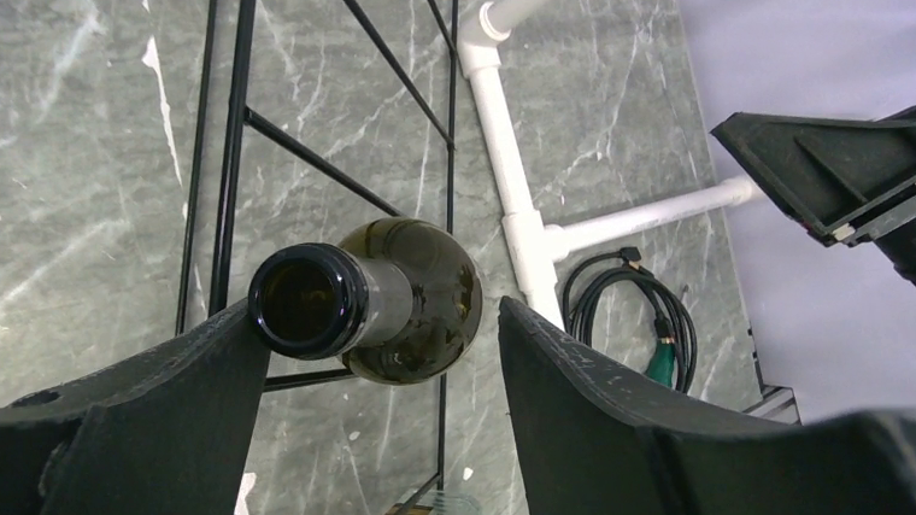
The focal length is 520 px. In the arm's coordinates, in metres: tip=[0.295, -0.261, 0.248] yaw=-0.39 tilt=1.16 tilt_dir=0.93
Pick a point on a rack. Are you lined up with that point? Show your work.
Rack: pixel (244, 116)
Where the gripper would land if lowered vertically: (386, 306)
Offset right in the image: about -0.040 m
Offset up in the image: about 0.059 m
Image right, in the arm's axes = (cos(yaw), sin(yaw)) = (cos(-0.39), sin(-0.39)) = (0.925, -0.380)
Image up, in the arm's axes = (-sin(yaw), cos(yaw)) = (0.380, 0.925)
Move = offset right * image right + offset up * image up = -0.040 * (0.925, -0.380) + 0.059 * (0.380, 0.925) = (-0.015, 0.070) m
Goal = tip + move = (0.295, -0.261) + (-0.015, 0.070) = (0.280, -0.191) m
Length of the move = sqrt((-0.015)^2 + 0.070^2) = 0.072 m
Lined up (within 0.02 m)? 0.072 >= 0.02, so no
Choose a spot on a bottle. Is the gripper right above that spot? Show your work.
Bottle: pixel (371, 302)
Where the gripper would land if lowered vertically: (386, 306)
Offset right in the image: about -0.019 m
Offset up in the image: about -0.002 m
Image right, in the arm's axes = (cos(yaw), sin(yaw)) = (cos(-0.39), sin(-0.39)) = (0.925, -0.380)
Image up, in the arm's axes = (-sin(yaw), cos(yaw)) = (0.380, 0.925)
Move = offset right * image right + offset up * image up = -0.019 * (0.925, -0.380) + (-0.002) * (0.380, 0.925) = (-0.018, 0.005) m
Goal = tip + move = (0.295, -0.261) + (-0.018, 0.005) = (0.277, -0.256) m
Length of the move = sqrt((-0.018)^2 + 0.005^2) = 0.019 m
Lined up (within 0.02 m)? 0.019 < 0.02, so yes
